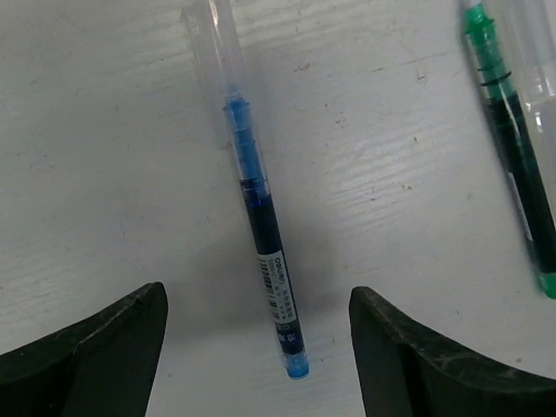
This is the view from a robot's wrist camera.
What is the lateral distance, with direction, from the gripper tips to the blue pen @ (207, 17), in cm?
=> 1.5 cm left, roughly.
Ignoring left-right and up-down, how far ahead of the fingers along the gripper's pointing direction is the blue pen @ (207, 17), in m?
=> Roughly 0.060 m.
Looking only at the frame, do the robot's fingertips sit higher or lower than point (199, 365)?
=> In the frame, the robot's fingertips appear higher than point (199, 365).
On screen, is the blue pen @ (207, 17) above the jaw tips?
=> Yes.
